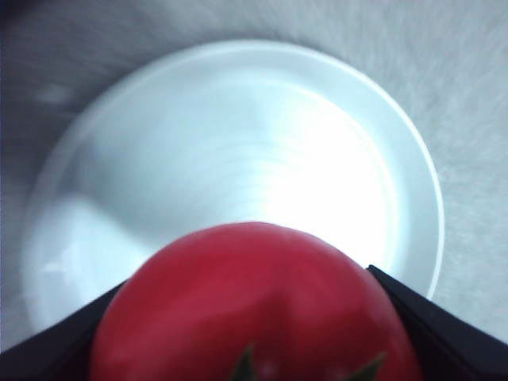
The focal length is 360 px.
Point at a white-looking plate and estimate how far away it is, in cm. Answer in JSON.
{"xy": [230, 131], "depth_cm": 16.8}
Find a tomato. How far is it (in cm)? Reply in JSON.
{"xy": [233, 286], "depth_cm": 6.9}
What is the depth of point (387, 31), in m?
0.181
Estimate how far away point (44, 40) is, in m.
0.152
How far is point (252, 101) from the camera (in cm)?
16.6
